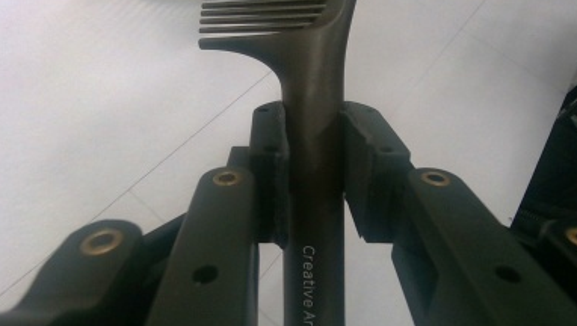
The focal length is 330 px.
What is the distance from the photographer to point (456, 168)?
23.5 cm

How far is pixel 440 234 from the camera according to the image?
0.062 meters

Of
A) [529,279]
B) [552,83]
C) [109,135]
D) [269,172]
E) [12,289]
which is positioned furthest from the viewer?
[552,83]

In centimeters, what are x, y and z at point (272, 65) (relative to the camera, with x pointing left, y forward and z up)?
(0.5, 9.4, 2.8)

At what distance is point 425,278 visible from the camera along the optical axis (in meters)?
0.068

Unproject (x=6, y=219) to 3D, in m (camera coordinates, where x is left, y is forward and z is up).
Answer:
(0.153, 0.178, -0.031)

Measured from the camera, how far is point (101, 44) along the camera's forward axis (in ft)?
0.785

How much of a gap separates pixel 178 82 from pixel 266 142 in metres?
0.174

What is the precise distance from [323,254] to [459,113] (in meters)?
0.214

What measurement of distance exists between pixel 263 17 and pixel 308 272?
0.247 ft

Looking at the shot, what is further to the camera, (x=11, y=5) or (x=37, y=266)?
(x=11, y=5)

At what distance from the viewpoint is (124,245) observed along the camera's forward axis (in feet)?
0.201

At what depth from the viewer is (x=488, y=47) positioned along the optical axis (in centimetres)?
30.0

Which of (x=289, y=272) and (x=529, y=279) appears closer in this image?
(x=529, y=279)

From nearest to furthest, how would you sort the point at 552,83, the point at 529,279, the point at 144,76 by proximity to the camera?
the point at 529,279
the point at 144,76
the point at 552,83

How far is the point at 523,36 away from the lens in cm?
31.4

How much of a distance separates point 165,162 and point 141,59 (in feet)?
0.286

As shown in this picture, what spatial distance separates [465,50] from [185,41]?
0.244 meters

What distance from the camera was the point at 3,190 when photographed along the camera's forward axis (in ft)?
0.607

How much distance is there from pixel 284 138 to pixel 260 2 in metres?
0.040

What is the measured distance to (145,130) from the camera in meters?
0.214

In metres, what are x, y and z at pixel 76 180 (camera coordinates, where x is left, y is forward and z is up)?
(0.125, 0.193, -0.010)

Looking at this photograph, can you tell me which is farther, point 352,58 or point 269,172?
point 352,58
